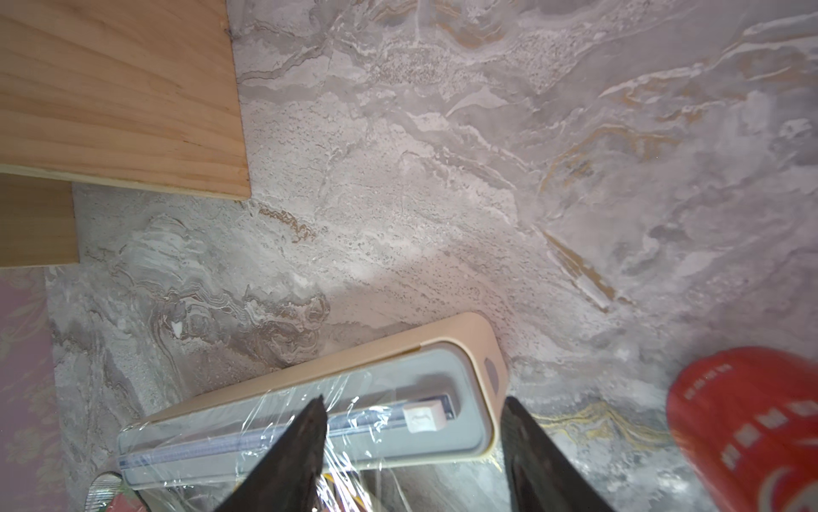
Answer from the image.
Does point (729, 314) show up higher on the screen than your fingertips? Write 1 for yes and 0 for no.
1.
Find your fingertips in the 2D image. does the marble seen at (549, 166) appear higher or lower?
The marble seen at (549, 166) is higher in the 2D image.
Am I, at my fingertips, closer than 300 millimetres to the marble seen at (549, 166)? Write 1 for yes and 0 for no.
1
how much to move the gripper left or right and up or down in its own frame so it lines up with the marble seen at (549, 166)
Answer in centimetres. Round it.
It's 8 centimetres to the right and 5 centimetres up.
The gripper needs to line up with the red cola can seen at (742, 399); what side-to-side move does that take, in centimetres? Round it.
12 centimetres to the right, more or less.
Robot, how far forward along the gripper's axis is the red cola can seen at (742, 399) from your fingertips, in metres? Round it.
0.01 metres in the pointing direction.
